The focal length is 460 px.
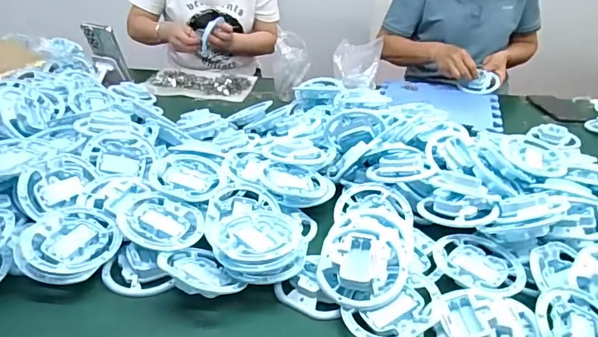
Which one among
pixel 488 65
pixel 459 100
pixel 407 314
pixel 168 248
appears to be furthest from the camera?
pixel 488 65

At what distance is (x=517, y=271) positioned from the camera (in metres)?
0.566

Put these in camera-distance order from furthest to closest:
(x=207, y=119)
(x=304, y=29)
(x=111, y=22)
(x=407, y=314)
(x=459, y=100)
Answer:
(x=304, y=29), (x=111, y=22), (x=459, y=100), (x=207, y=119), (x=407, y=314)

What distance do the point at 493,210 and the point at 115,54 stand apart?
0.905 m

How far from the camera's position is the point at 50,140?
0.727m

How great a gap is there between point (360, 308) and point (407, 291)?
59mm

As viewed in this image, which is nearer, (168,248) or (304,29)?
(168,248)

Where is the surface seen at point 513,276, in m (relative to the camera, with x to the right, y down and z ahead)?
(0.262, 0.132, 0.563)

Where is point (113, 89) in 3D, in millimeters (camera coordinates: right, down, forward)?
(-432, -184, 1073)

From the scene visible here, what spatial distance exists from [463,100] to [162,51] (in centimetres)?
102.8

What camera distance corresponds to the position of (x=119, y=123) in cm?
75.5

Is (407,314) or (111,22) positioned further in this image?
(111,22)

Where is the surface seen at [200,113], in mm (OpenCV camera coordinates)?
(-202, -112, 947)

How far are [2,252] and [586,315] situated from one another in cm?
66.7

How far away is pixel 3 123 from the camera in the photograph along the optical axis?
76.1 centimetres

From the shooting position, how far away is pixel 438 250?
58.5cm

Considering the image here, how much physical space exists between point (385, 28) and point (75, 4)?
968mm

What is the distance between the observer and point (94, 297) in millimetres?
531

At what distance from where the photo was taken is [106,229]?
587 mm

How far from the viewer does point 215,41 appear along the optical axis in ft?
4.253

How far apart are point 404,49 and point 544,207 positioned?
2.796 ft

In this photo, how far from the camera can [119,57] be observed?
1.100 meters
